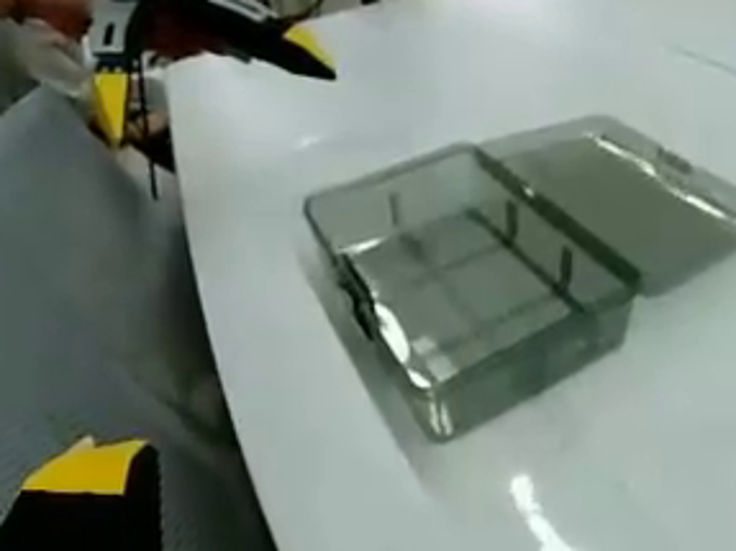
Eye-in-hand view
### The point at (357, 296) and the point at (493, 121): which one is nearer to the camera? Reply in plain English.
I'd say the point at (357, 296).

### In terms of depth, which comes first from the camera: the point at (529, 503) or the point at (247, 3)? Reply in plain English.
I'd say the point at (529, 503).

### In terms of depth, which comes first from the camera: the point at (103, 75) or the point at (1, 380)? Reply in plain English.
The point at (1, 380) sits closer.

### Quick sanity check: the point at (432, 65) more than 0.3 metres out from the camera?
yes

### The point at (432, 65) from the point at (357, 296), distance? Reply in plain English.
It comes to 0.424 metres.

